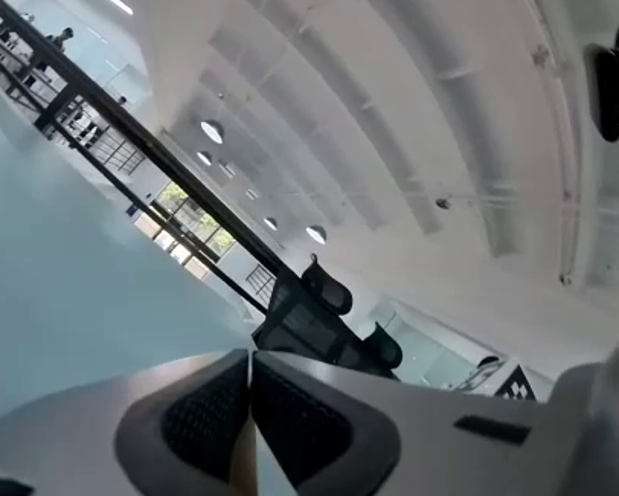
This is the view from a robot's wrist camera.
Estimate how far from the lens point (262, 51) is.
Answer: 336.8 centimeters
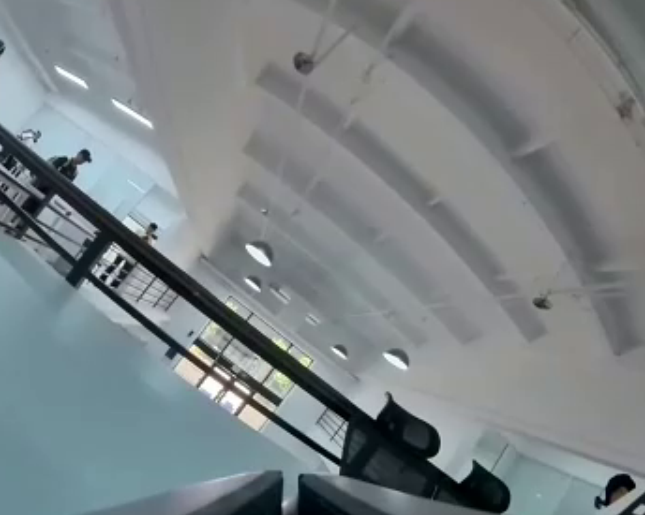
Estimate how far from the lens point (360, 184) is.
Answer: 457.5 centimeters
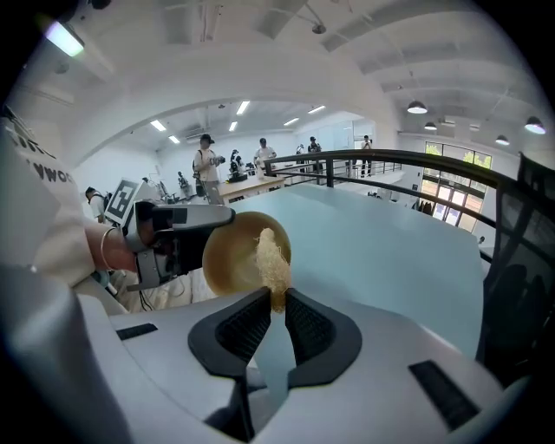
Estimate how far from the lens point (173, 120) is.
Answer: 326.1 centimeters
